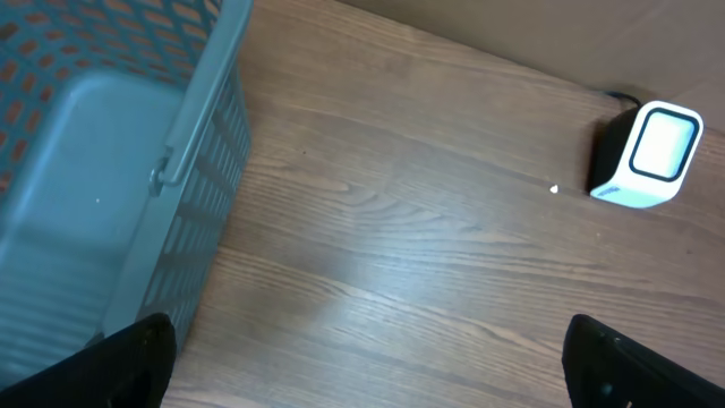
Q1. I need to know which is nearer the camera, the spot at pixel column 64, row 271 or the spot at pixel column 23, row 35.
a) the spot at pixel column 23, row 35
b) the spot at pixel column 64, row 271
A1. a

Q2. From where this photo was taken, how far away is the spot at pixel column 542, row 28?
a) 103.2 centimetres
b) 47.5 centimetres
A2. b

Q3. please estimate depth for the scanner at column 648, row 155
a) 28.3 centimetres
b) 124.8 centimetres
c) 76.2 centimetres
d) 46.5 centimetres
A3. d

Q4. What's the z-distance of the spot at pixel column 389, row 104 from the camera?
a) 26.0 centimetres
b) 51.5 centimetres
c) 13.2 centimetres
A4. b

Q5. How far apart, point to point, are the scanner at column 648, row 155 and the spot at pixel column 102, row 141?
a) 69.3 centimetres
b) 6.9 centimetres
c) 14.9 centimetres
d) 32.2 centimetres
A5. a

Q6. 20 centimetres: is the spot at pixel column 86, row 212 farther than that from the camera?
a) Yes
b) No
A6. a

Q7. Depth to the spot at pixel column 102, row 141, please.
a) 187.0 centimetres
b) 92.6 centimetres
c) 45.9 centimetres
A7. c

